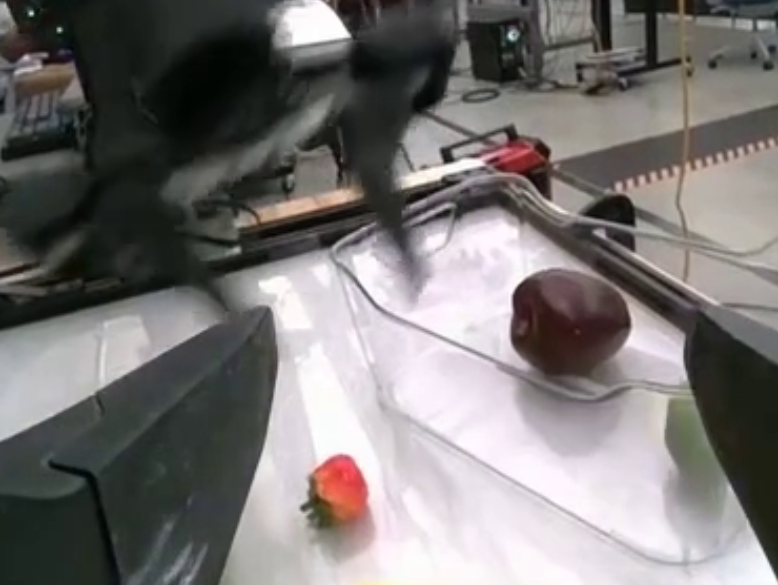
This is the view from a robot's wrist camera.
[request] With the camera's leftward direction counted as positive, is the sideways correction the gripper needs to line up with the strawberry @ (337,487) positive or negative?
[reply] positive
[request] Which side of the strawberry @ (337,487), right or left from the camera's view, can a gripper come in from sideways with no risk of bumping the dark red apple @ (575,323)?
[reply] left
